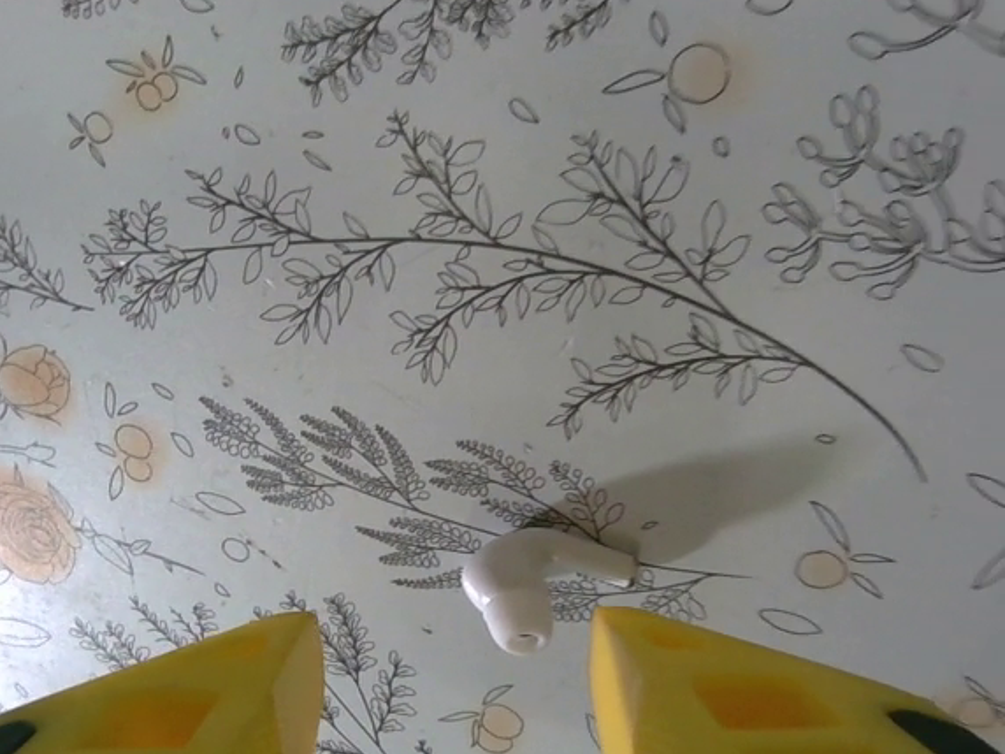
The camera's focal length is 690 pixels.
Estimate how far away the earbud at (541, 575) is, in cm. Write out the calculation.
True size ≈ 2.5 cm
Edges: (483, 617), (591, 541)
Size in pixels = √((591 − 483)² + (617 − 541)²) = 132 px
Depth = focal length × true size ÷ size in pixels = 690 × 2.5 ÷ 132 = 13.1 cm
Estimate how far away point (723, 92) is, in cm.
10.7
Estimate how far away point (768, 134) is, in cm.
10.7
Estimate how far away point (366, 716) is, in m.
0.156
